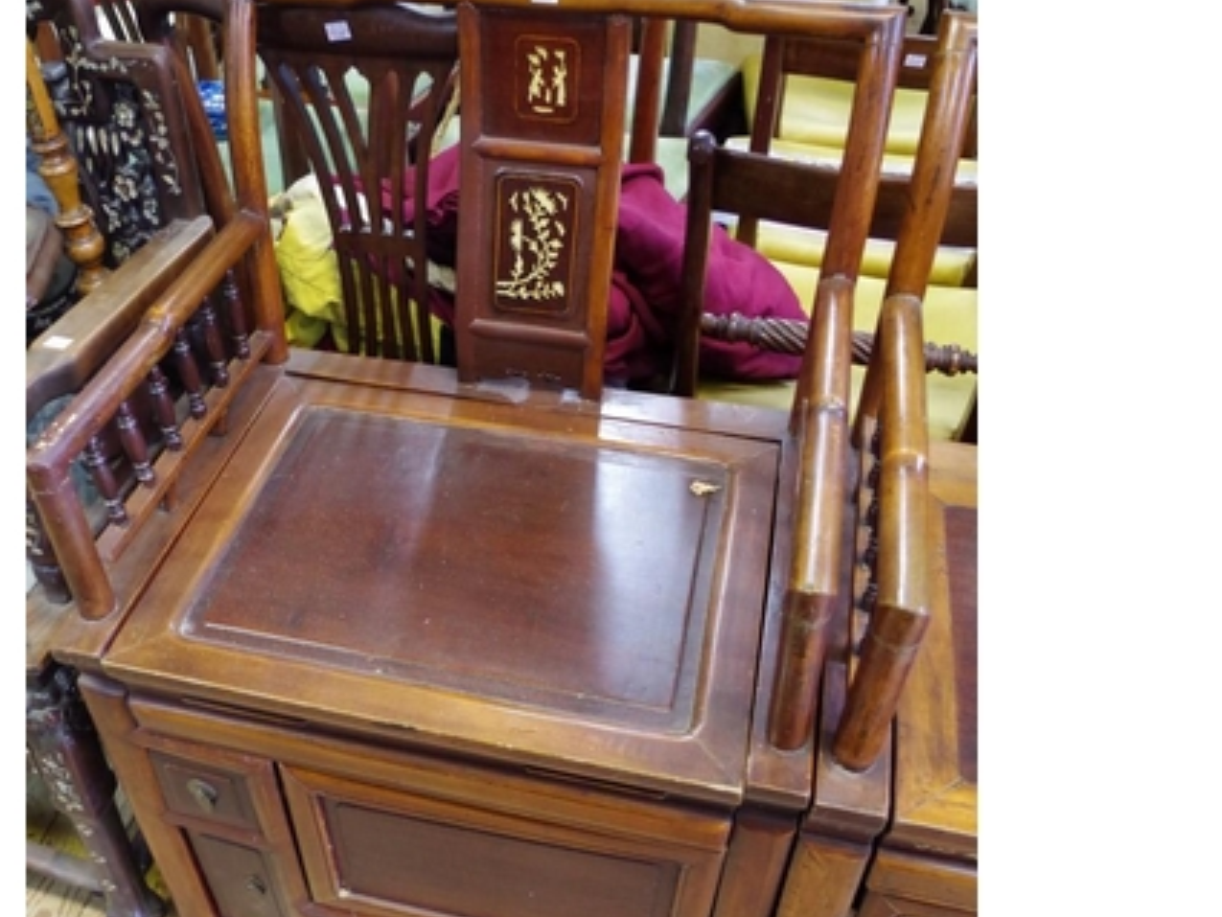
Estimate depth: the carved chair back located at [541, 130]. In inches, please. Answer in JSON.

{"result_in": 54}

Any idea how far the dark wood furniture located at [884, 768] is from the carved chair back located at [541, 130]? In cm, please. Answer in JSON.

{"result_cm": 67}

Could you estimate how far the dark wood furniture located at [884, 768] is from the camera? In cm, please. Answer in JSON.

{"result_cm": 118}

